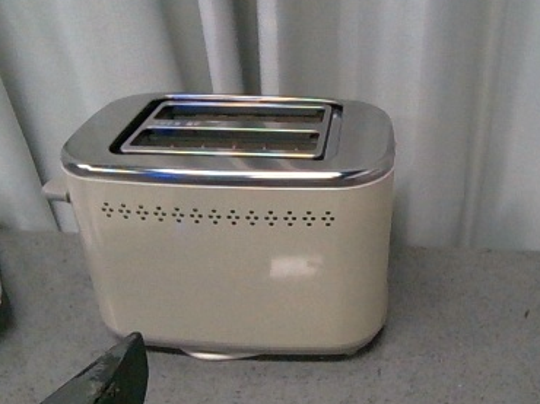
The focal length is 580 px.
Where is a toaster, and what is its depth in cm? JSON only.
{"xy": [232, 212], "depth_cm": 41.1}
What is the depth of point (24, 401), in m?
0.459
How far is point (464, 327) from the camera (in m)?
0.529
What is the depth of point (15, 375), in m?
0.482
